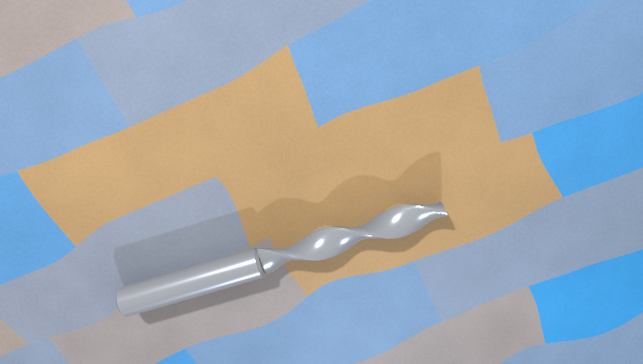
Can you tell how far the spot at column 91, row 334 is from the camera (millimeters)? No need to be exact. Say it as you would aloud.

one hundred ninety-two millimetres

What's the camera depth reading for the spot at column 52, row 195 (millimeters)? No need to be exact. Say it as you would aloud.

one hundred seventy-two millimetres

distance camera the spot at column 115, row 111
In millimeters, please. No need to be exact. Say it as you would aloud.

one hundred sixty-three millimetres

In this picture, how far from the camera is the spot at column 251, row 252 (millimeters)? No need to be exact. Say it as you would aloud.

one hundred seventy-four millimetres

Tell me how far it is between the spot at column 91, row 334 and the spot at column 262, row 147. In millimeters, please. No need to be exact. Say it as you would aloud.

ninety-eight millimetres

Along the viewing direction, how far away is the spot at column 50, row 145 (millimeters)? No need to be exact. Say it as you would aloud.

one hundred sixty-six millimetres

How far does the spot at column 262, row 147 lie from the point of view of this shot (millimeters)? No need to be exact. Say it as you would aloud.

one hundred sixty-eight millimetres

